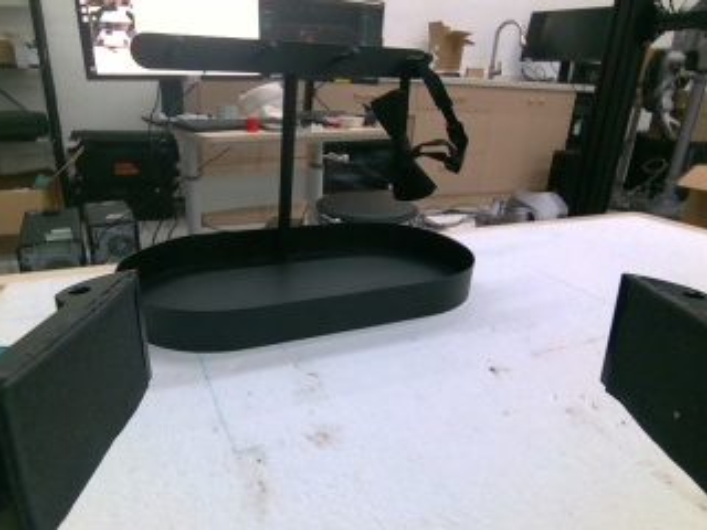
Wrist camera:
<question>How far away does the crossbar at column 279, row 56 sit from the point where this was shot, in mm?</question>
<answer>Around 373 millimeters.</answer>
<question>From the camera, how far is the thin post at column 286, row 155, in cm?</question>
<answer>The depth is 42 centimeters.</answer>
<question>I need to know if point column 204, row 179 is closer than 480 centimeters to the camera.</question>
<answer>Yes</answer>
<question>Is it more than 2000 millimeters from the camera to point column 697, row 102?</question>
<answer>Yes</answer>
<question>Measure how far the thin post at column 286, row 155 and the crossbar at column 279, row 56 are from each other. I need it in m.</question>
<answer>It's about 0.08 meters.</answer>
